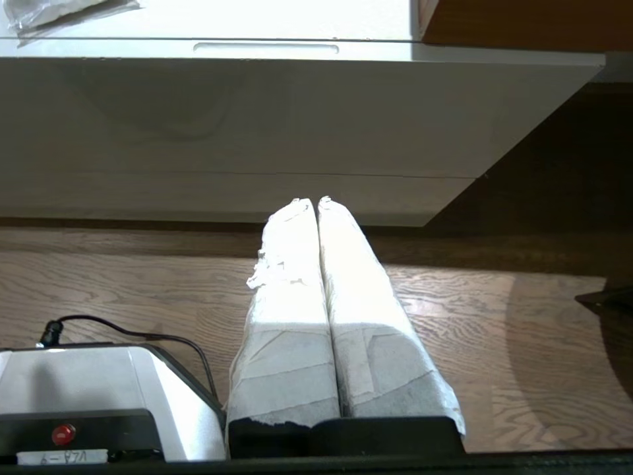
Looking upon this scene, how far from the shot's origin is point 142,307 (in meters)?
0.85

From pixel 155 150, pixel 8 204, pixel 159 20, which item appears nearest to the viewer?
pixel 159 20

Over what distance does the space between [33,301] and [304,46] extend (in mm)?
811

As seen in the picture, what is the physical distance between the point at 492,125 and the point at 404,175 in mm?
152

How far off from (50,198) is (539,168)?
99.3 centimetres

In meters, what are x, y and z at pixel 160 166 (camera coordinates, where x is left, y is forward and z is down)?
(0.208, 0.551, -0.094)

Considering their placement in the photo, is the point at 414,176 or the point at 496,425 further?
the point at 496,425

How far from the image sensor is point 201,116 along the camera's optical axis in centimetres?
42.3

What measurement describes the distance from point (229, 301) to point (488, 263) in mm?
543

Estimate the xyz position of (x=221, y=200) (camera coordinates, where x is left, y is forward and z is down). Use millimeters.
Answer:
(156, 688, -61)

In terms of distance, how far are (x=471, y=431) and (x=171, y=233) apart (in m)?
0.72

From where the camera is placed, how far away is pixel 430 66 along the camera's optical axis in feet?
1.15

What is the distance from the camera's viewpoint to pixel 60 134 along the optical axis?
18.17 inches

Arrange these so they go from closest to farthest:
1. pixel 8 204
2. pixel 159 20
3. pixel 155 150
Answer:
pixel 159 20 < pixel 155 150 < pixel 8 204

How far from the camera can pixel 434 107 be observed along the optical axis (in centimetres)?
41.2

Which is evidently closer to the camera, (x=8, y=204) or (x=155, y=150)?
(x=155, y=150)

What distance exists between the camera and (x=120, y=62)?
1.099ft

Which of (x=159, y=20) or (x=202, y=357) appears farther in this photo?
(x=202, y=357)

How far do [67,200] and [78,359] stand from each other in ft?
0.92

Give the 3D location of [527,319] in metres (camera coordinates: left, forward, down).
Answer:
(-0.426, 0.900, 0.167)

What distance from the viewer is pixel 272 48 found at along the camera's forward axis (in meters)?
0.34

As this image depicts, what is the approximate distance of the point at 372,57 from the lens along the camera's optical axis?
0.34 metres

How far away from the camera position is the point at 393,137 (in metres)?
0.47
